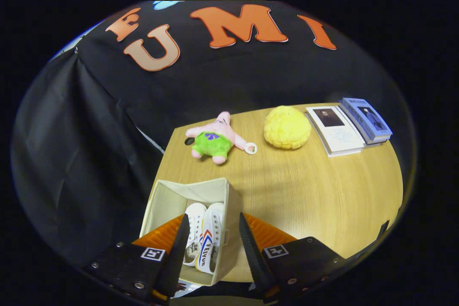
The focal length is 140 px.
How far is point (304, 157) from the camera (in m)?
0.42
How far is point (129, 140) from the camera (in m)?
0.88
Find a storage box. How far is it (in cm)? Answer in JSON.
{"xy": [173, 196], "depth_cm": 43.7}
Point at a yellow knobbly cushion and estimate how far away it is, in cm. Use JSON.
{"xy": [287, 126], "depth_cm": 41.3}
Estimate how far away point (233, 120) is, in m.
0.67
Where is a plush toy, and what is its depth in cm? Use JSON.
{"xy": [215, 136], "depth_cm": 50.2}
